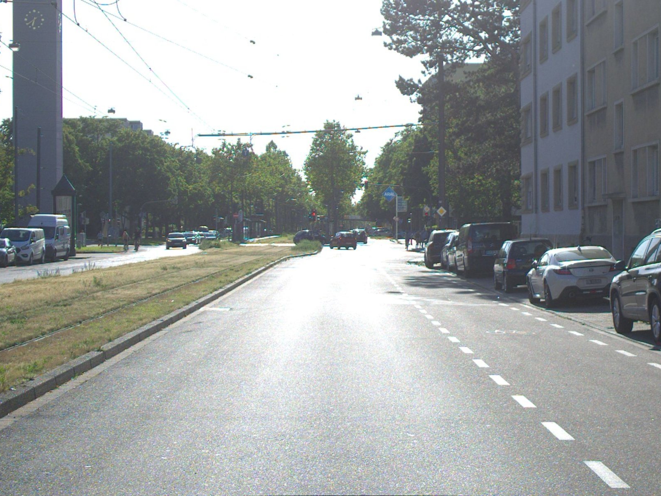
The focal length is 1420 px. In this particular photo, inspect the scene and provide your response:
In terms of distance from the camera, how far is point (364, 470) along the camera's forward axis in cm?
978

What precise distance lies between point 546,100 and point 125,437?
5316cm

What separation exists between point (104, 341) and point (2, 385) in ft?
18.8

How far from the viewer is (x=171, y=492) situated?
8.79 m

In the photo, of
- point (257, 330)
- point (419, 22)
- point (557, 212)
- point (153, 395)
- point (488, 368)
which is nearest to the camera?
point (153, 395)

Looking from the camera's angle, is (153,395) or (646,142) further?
(646,142)

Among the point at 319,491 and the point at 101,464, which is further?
the point at 101,464

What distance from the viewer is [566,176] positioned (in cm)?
5677

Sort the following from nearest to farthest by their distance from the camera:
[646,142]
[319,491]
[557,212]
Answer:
[319,491]
[646,142]
[557,212]

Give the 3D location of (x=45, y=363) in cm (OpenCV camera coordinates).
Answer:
(-329, 132, 1638)

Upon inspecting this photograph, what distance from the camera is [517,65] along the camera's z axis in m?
76.8

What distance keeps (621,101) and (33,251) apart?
41520 mm

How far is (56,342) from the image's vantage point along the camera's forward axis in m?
19.3

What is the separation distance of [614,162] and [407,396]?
110 ft

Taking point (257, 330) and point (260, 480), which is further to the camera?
point (257, 330)

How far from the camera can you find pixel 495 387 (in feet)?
50.2

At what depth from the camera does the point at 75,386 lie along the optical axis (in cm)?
1457

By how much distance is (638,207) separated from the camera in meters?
42.8

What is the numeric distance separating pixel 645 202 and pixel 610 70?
7.47m

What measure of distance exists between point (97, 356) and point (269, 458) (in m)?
7.05

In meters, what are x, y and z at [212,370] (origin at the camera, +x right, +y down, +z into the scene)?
(-1.41, 1.46, 17.02)

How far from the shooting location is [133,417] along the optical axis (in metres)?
12.6

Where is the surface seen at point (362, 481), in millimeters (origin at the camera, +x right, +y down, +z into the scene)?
(211, 1518, 9261)
